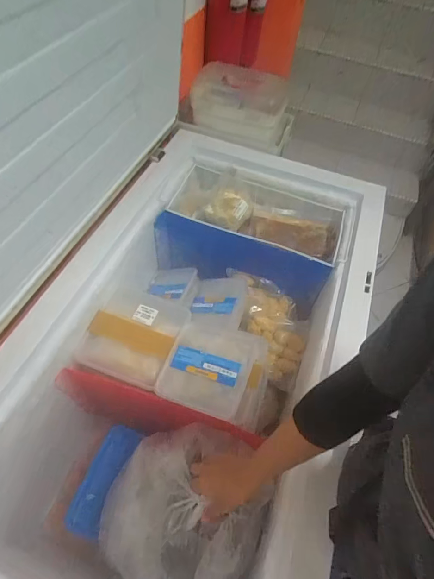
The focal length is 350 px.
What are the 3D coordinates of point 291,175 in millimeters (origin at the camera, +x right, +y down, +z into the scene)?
(212, -322, 1003)

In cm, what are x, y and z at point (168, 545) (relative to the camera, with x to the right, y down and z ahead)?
(-7.8, 40.8, 56.5)

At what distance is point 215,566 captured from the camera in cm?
55.0

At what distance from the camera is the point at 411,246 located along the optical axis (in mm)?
1863

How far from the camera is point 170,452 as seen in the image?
26.35 inches

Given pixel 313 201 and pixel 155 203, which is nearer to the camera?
pixel 155 203

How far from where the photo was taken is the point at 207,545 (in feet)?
1.83

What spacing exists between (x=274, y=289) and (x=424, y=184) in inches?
50.53

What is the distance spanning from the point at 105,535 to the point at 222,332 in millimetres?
421

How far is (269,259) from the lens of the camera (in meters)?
0.94

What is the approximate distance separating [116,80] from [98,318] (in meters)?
0.52

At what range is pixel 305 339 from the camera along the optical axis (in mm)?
935

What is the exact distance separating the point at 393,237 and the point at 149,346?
1.57 m

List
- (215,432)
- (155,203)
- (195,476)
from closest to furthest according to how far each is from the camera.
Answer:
(195,476)
(215,432)
(155,203)

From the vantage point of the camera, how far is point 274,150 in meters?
1.05

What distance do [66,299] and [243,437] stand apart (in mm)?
527

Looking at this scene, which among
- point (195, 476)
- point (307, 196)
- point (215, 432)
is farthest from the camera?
point (307, 196)

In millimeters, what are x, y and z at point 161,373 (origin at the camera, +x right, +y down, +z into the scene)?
(-111, 169, 712)

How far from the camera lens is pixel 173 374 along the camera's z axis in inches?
27.88

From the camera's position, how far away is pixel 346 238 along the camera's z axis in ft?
2.86

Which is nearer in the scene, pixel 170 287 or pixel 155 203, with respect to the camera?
pixel 155 203

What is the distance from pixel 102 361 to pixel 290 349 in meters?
0.46

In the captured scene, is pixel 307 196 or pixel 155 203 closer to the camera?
pixel 155 203
